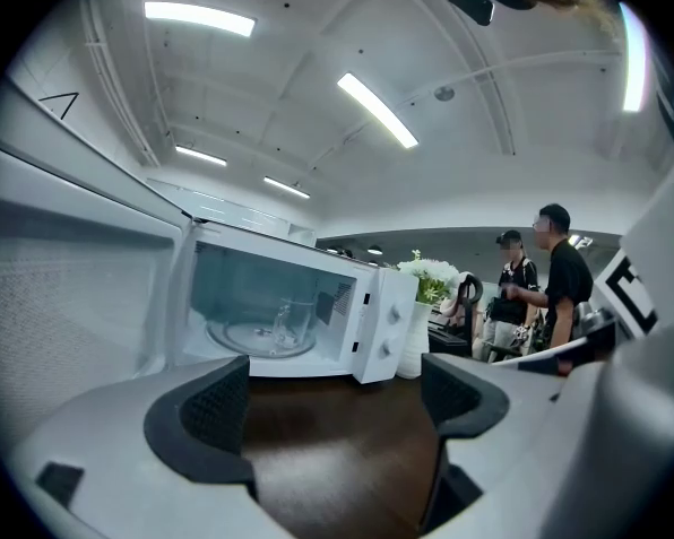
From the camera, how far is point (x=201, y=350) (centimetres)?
Approximately 22.5 cm.

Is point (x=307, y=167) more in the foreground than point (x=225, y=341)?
No.

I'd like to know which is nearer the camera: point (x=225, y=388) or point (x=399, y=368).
Point (x=225, y=388).

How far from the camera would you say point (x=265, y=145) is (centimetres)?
Approximately 364.1 cm.

